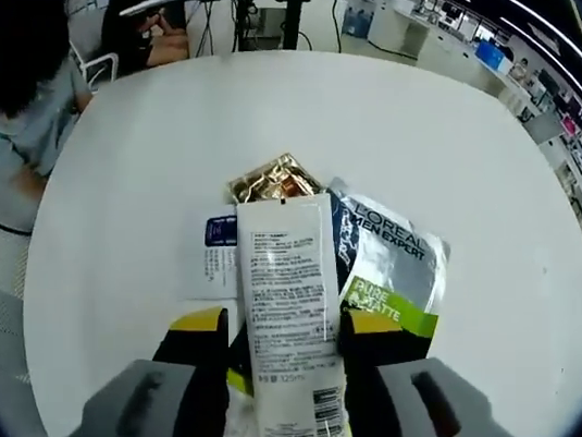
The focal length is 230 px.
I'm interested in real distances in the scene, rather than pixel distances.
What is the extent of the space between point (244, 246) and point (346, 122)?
17.4 cm

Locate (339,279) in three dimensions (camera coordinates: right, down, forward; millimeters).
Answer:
(31, 39, 140)

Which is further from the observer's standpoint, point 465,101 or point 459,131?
point 465,101

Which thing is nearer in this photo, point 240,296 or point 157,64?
point 240,296

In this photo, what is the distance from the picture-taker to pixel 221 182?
170mm

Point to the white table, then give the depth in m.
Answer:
[431,123], 0.258 m

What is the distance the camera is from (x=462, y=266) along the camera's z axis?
0.508ft

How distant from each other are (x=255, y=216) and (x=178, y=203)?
63 mm

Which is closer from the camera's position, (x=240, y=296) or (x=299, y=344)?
(x=299, y=344)

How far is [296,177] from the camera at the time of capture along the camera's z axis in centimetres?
17.5

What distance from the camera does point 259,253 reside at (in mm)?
130

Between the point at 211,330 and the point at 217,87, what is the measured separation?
26.8 centimetres

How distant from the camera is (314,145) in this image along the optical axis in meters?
0.201

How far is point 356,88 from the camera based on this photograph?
10.71 inches

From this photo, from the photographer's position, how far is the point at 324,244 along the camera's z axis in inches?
5.10

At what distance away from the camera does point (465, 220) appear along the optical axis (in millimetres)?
180

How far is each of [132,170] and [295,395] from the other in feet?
0.689

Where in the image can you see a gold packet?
(279, 177)

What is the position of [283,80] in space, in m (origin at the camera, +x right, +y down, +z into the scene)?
(-0.009, -0.181, 0.261)

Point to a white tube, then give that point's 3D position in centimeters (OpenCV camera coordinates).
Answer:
(289, 310), at (0.0, 4.6, 10.9)
